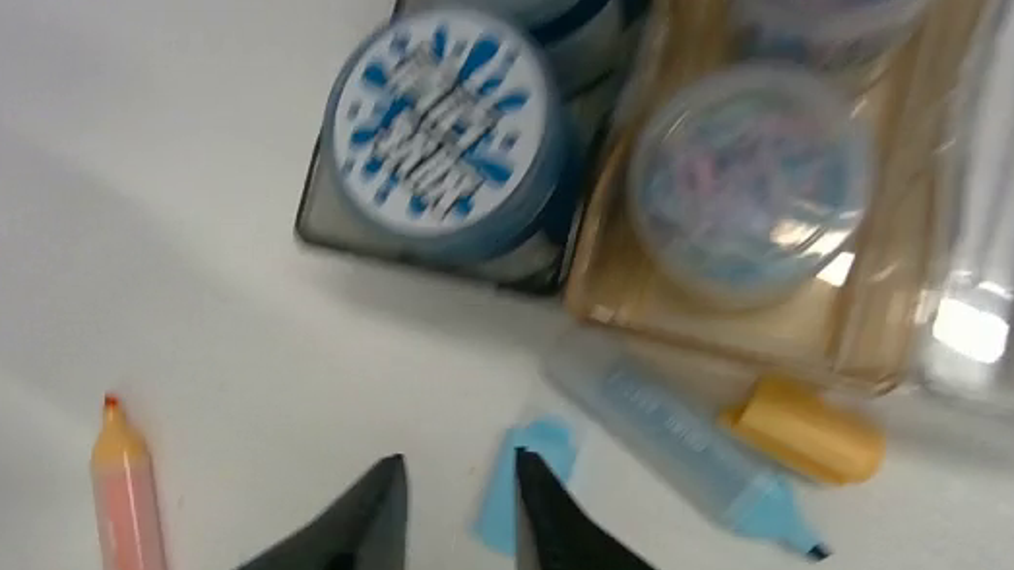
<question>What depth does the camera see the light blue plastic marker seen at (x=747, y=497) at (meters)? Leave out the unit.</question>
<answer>0.23</answer>
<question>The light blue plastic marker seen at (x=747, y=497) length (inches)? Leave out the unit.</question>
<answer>4</answer>
